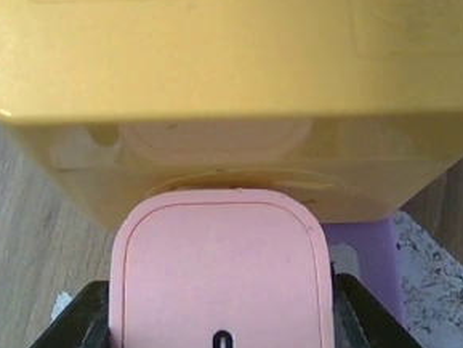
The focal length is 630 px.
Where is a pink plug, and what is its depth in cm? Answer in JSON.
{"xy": [217, 339], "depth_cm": 7.6}
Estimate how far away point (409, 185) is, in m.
0.089
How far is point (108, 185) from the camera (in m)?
0.085
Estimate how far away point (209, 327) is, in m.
0.076
